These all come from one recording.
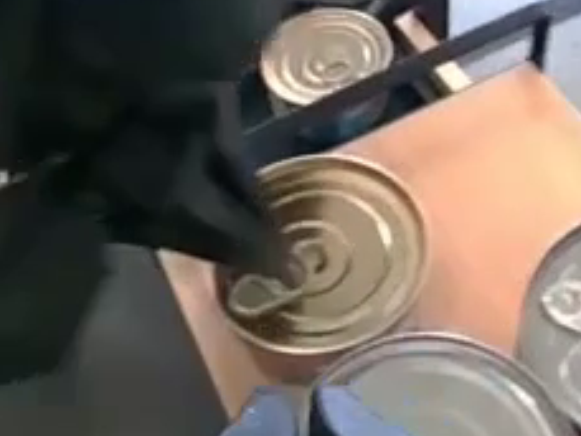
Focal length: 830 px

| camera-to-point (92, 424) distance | 502 millimetres. |
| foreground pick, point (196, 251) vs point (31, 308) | Point (31, 308). |
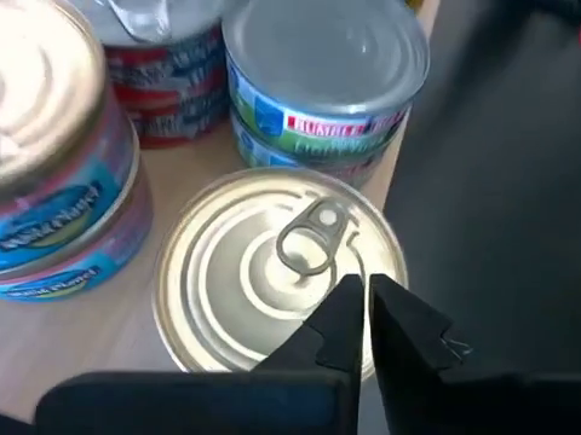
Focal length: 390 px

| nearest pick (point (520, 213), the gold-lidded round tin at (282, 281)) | The gold-lidded round tin at (282, 281). |
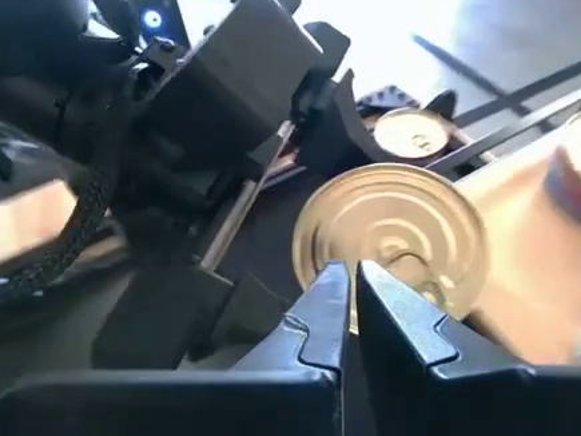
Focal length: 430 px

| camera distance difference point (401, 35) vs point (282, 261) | 1998 millimetres. |
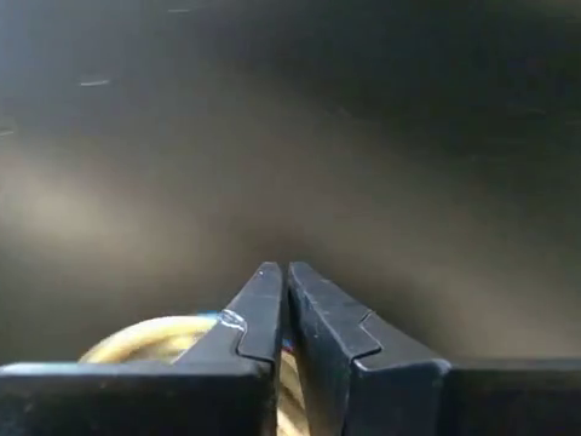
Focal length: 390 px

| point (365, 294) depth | 155 millimetres. |
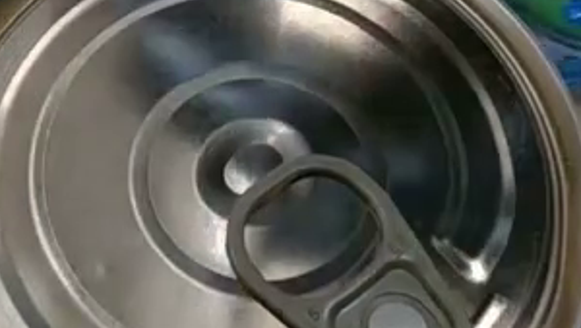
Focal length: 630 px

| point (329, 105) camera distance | 91 millimetres. |
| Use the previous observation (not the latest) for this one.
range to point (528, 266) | 158 millimetres. |
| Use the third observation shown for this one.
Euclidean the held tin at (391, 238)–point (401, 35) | 2593 millimetres. |
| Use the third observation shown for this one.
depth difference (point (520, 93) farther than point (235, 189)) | 1833 millimetres. |
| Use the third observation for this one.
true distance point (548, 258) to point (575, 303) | 35 millimetres. |
